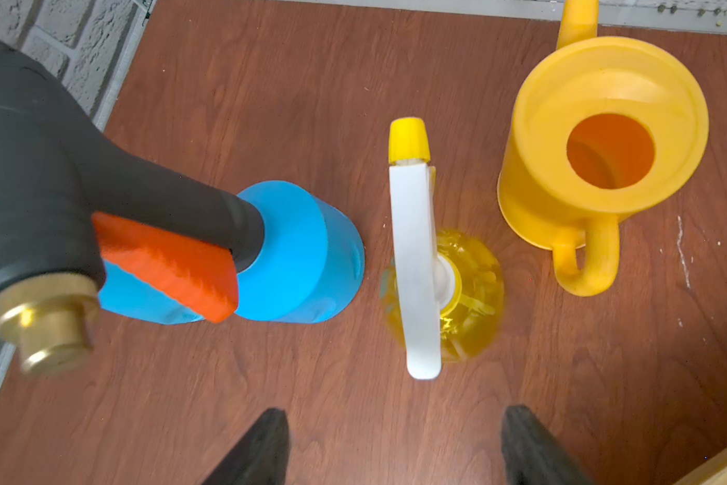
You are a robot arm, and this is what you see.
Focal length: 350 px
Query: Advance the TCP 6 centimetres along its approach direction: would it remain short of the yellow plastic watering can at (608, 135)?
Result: yes
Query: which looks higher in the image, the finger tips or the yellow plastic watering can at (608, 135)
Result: the yellow plastic watering can at (608, 135)
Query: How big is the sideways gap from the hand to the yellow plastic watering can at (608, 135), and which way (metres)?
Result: right: 0.117
